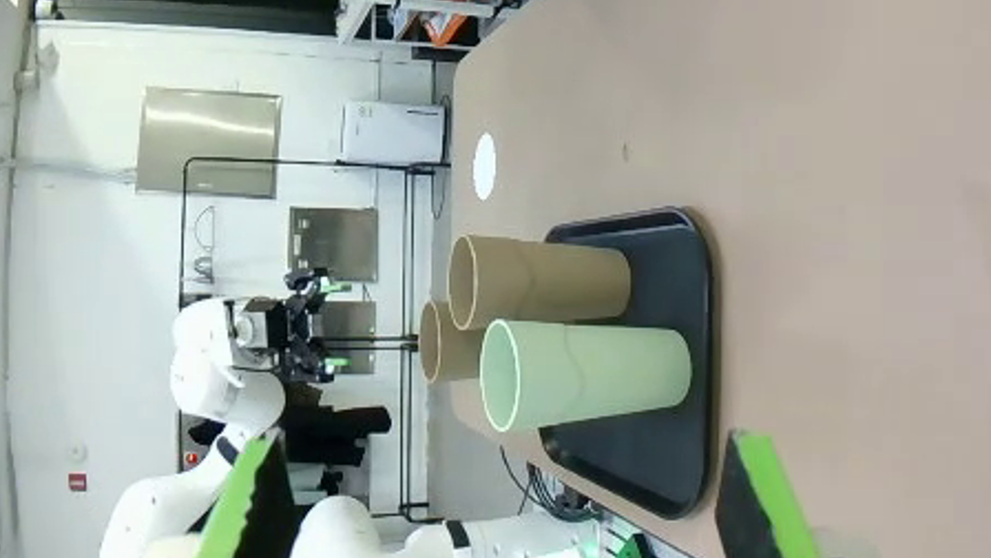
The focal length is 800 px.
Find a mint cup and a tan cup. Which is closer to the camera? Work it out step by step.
Mint cup: at (549, 373), depth ≈ 58.2 cm
Tan cup: at (498, 277), depth ≈ 68.2 cm
Comparison: 58.2 < 68.2
Answer: mint cup
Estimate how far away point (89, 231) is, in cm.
424.0
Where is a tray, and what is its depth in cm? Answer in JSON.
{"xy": [651, 459], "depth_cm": 68.5}
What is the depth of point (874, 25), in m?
0.44
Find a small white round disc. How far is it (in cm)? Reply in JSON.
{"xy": [485, 160], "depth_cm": 116.0}
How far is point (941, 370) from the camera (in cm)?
38.7
